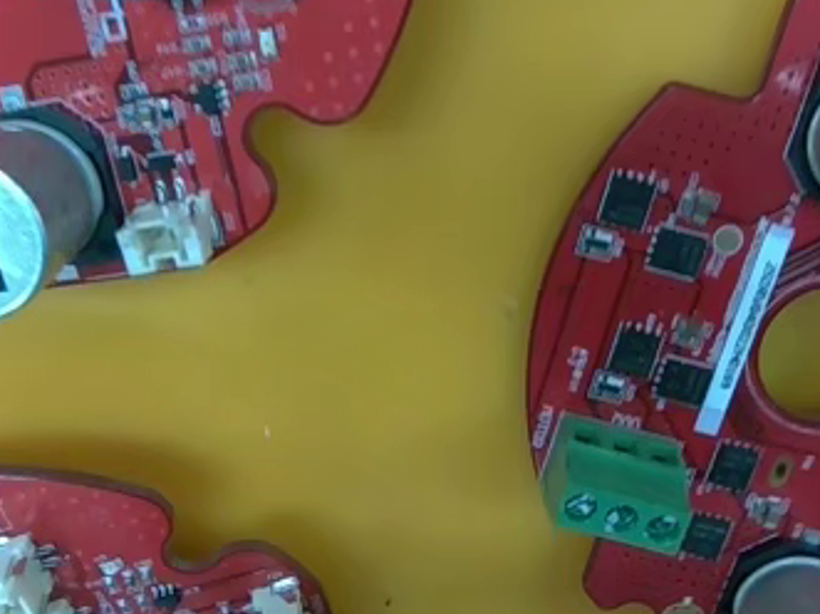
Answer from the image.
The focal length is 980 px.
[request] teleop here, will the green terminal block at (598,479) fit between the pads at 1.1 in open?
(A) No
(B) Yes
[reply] (B)
